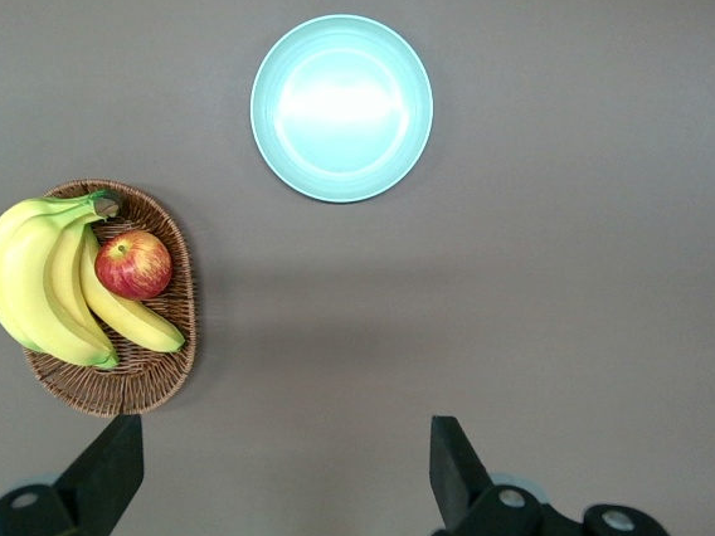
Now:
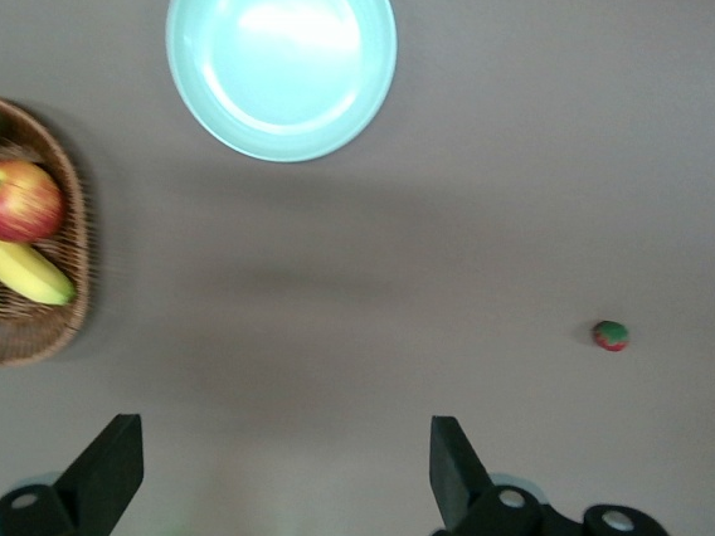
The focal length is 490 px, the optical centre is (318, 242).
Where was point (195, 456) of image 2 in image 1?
[298, 489]
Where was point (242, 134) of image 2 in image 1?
[315, 185]
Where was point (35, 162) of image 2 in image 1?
[150, 232]
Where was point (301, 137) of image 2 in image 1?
[364, 181]
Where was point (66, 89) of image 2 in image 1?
[167, 170]
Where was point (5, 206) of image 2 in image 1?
[133, 266]
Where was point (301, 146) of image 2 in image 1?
[365, 188]
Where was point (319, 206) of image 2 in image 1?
[385, 238]
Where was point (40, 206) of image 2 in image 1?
[159, 265]
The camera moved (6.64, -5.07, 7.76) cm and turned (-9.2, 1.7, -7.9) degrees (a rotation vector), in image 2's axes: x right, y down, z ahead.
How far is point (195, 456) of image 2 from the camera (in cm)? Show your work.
In image 1: (298, 489)
Lens distortion: small
With the camera's turn undone = (298, 489) rotated by (9.2, -1.7, 7.9) degrees = (259, 392)
Parallax in x = 259 − 195 = 64 px
Pixels from centre = 259 − 318 = -59 px
Depth = (focal length × move right − pixels from centre × move ahead) / parallax = (490 × 6.64 − (-59) × 7.76) / 64 = (3253.6 − (-457.84)) / 64 = 3711.44 / 64 = 58.0 cm
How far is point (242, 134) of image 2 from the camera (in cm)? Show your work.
In image 1: (315, 185)
Lens distortion: small
With the camera's turn undone = (315, 185) rotated by (9.2, -1.7, 7.9) degrees = (314, 102)
Parallax in x = 314 − 242 = 72 px
Pixels from centre = 314 − 318 = -4 px
Depth = (focal length × move right − pixels from centre × move ahead) / parallax = (490 × 6.64 − (-4) × 7.76) / 72 = (3253.6 − (-31.04)) / 72 = 3284.64 / 72 = 45.6 cm
